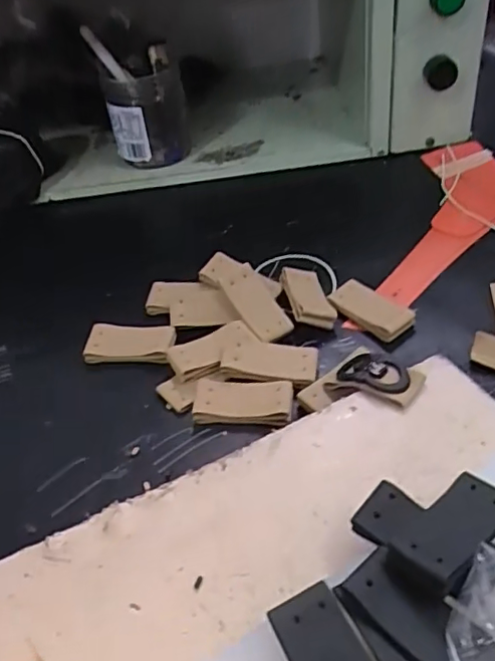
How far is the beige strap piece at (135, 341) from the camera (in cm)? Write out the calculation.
Opposite edges: (86, 342), (175, 342)
True size ≈ 6.4 cm
Size in pixels = 175 − 86 = 89 px
Focal length ≈ 590 px
Depth = focal length × true size ÷ size in pixels = 590 × 6.4 ÷ 89 = 42.4 cm
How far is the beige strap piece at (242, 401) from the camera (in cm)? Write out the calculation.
Opposite edges: (193, 401), (293, 404)
True size ≈ 6.5 cm
Size in pixels = √((293 − 193)² + (404 − 401)²) = 100 px
Depth = focal length × true size ÷ size in pixels = 590 × 6.5 ÷ 100 = 38.4 cm
